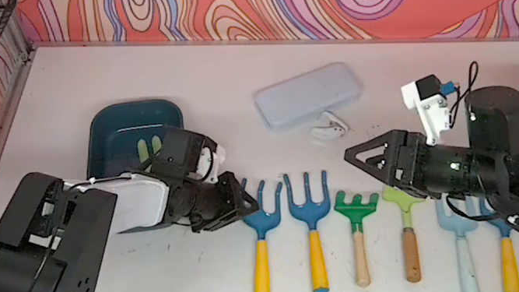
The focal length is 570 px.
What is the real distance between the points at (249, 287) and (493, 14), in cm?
78.2
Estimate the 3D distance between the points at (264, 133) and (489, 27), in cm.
56.7
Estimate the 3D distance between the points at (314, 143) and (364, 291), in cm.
28.7
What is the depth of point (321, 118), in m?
1.089
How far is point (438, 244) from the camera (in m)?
0.937
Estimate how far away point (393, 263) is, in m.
0.922
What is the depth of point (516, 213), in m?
0.563
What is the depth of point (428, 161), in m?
0.670
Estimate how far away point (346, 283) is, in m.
0.899
